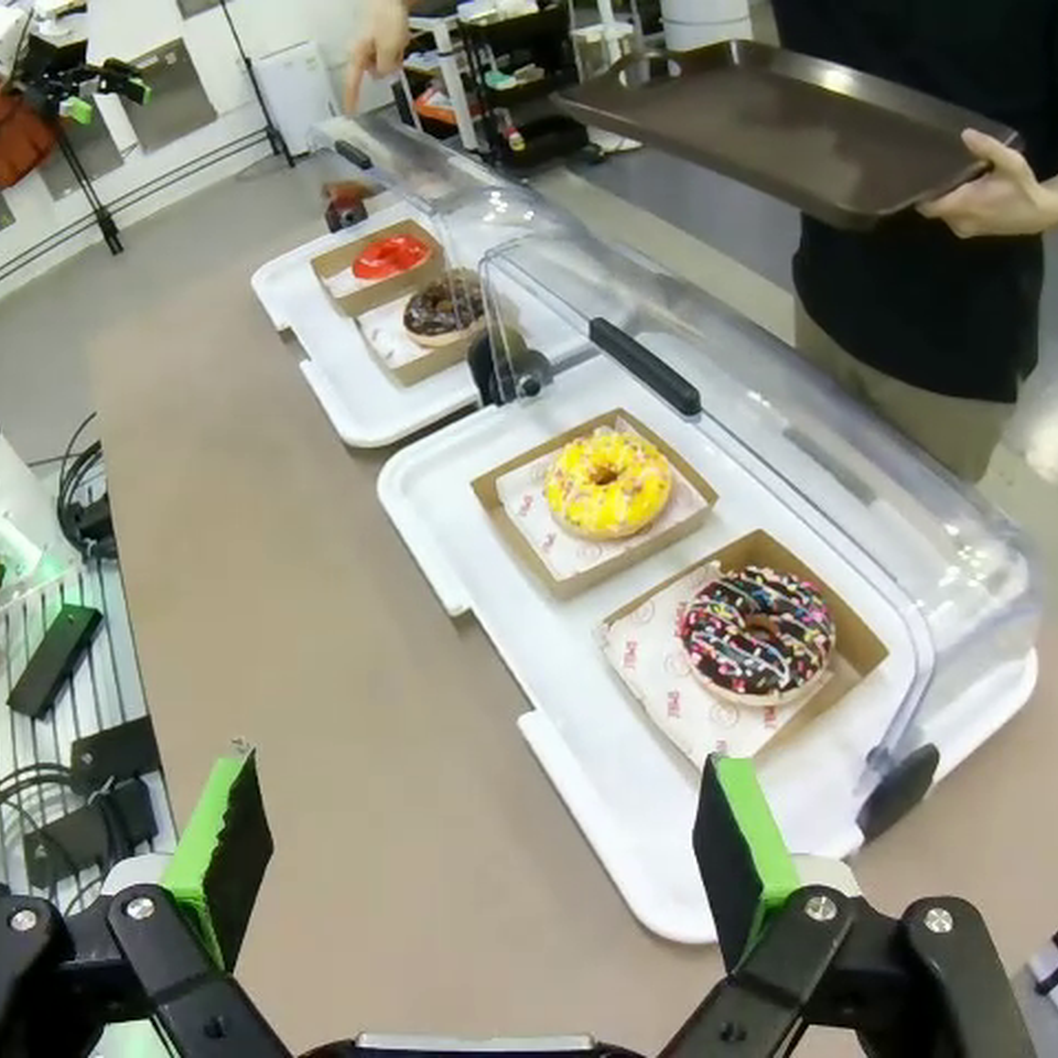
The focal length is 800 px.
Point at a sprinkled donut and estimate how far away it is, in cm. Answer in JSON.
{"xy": [759, 629], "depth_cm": 46.2}
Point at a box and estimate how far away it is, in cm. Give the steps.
Position in the image: (567, 563)
Endpoints: (509, 547), (679, 454)
Span in the image = √((679 - 509)² + (547 - 454)²) = 194 px
Real span ≈ 14.6 cm
Depth = focal length × real span / span in the image = 800 × 14.6 / 194 = 60.2 cm
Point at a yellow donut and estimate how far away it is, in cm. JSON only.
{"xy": [607, 483], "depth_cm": 58.5}
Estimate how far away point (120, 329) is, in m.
1.055
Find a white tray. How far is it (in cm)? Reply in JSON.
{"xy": [622, 781], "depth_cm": 45.5}
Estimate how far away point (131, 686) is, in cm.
80.3
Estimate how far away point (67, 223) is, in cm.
361.9
